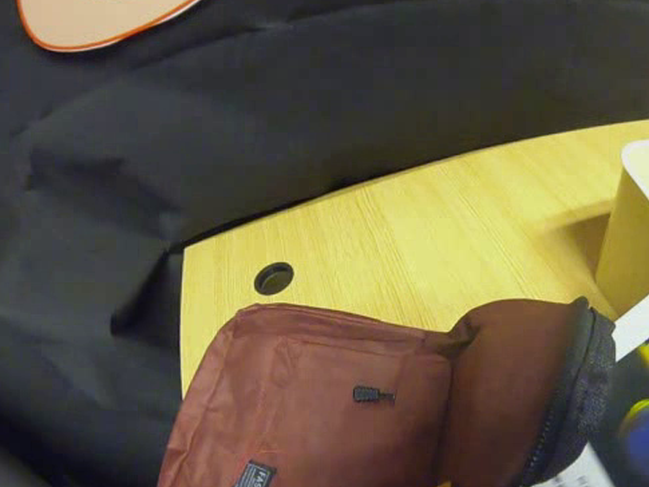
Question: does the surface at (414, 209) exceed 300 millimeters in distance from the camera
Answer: yes

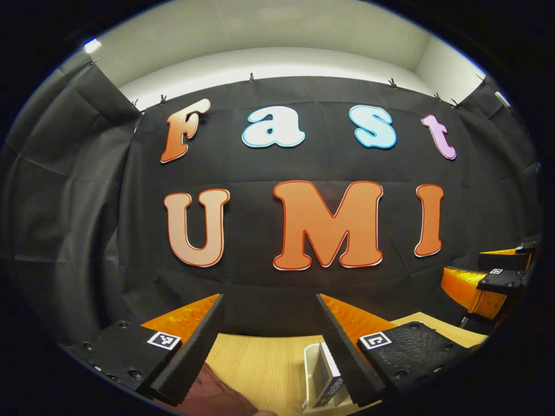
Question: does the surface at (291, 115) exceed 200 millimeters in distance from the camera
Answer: yes

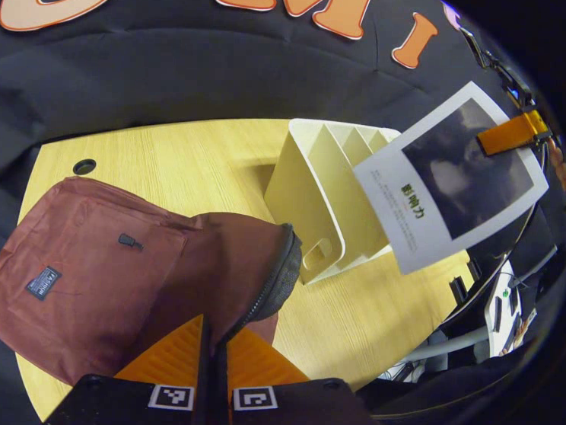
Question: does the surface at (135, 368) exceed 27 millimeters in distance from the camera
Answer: yes

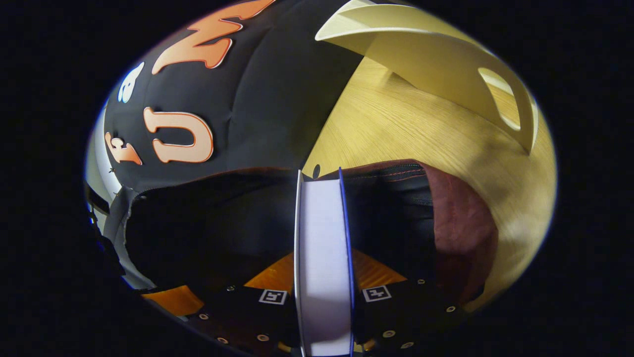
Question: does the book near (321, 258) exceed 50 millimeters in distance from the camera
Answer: yes

